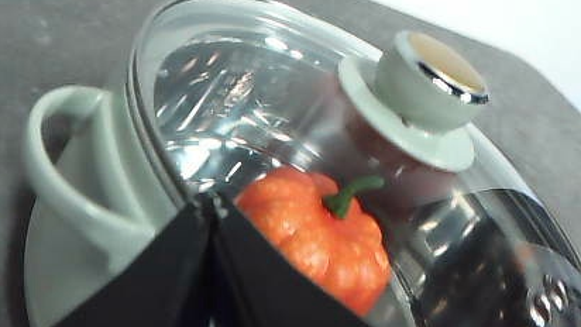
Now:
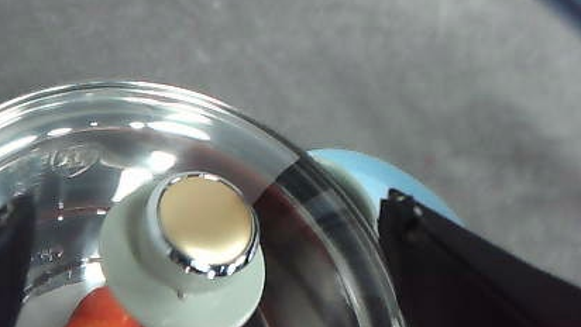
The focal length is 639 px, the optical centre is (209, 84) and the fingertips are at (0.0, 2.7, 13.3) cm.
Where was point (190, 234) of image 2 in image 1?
[434, 63]
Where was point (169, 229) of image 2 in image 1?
[417, 53]
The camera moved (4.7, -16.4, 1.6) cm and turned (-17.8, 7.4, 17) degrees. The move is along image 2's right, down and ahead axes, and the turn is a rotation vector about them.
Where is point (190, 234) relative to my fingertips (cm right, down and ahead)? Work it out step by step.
In image 1: (434, 63)
Lens distortion: small
Corrected for the turn = (434, 63) rotated by (17.8, -7.4, -17) degrees = (312, -195)
Parallax in y = -195 - 234 = -429 px
Pixels from centre = -195 - 84 = -279 px
Depth = (focal length * move down - pixels from centre * move ahead) / parallax = (639 * (-16.4) - (-279) * 1.6) / (-429) = (-10479.6 - (-446.4)) / (-429) = -10033.2 / (-429) = 23.4 cm
Right of the camera = (x - centre x) * depth / focal length = (190 - 209) * 23.4 / 639 = -0.7 cm
Down from the camera = (y - centre y) * depth / focal length = (234 - 84) * 23.4 / 639 = 5.5 cm
Offset = (right, down, depth) - fingertips = (-0.7, 5.5, 23.4) - (0.0, 2.7, 13.3) = (-0.7, 2.8, 10.1) cm
Between the fingers? no
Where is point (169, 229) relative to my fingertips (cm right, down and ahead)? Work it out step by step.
In image 1: (417, 53)
Lens distortion: small
Corrected for the turn = (417, 53) rotated by (17.8, -7.4, -17) degrees = (293, -201)
Parallax in y = -201 - 229 = -430 px
Pixels from centre = -201 - 84 = -285 px
Depth = (focal length * move down - pixels from centre * move ahead) / parallax = (639 * (-16.4) - (-285) * 1.6) / (-430) = (-10479.6 - (-456)) / (-430) = -10023.6 / (-430) = 23.3 cm
Right of the camera = (x - centre x) * depth / focal length = (169 - 209) * 23.3 / 639 = -1.5 cm
Down from the camera = (y - centre y) * depth / focal length = (229 - 84) * 23.3 / 639 = 5.3 cm
Offset = (right, down, depth) - fingertips = (-1.5, 5.3, 23.3) - (0.0, 2.7, 13.3) = (-1.5, 2.6, 10.0) cm
Between the fingers? no
